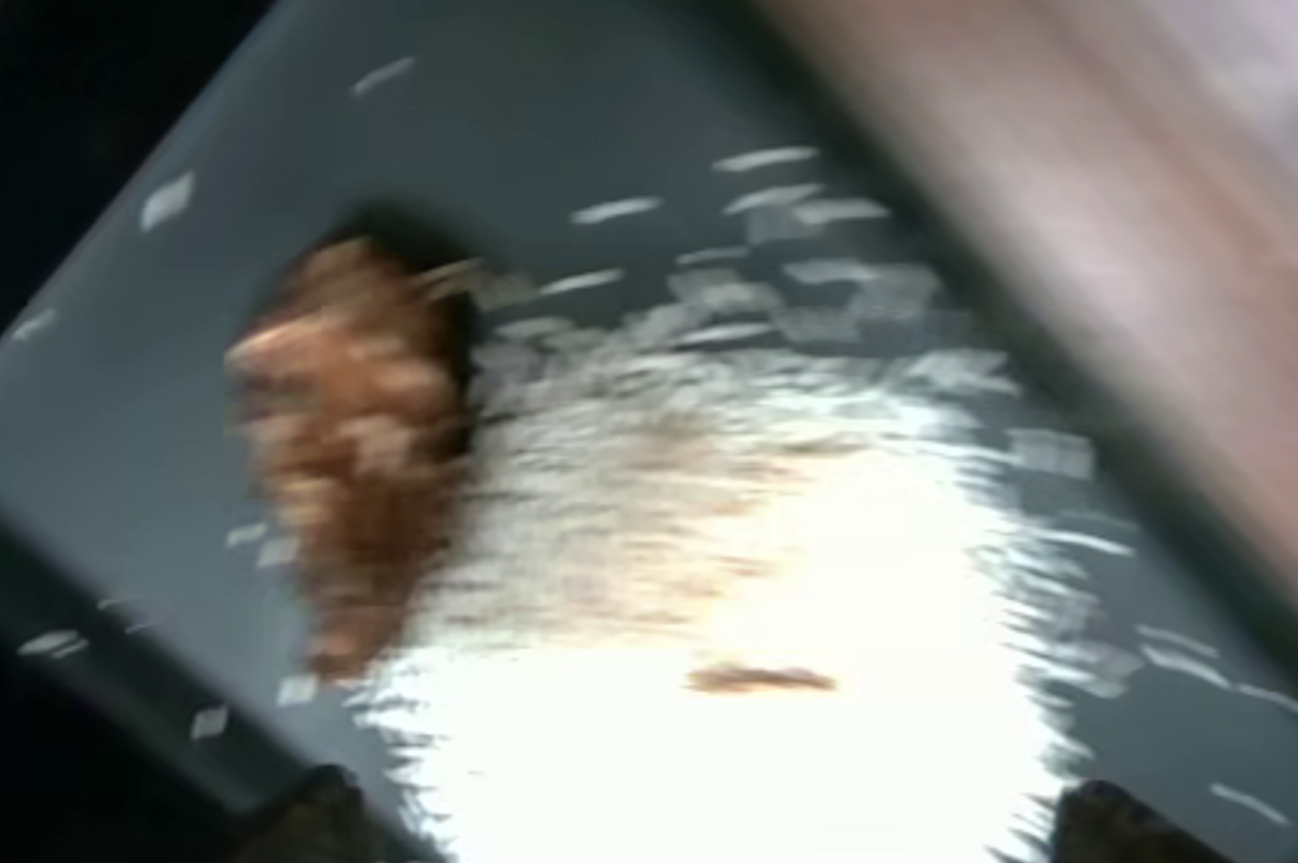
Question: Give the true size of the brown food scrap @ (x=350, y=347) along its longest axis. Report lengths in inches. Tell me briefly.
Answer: The physical length of the brown food scrap @ (x=350, y=347) comes to roughly 2.4 in.

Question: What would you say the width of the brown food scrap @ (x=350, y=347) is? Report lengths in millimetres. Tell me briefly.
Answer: The real-world width of the brown food scrap @ (x=350, y=347) is close to 32 mm.

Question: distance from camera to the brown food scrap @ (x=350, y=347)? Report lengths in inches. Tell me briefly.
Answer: In this image, the depth of the brown food scrap @ (x=350, y=347) is roughly 6.0 in.

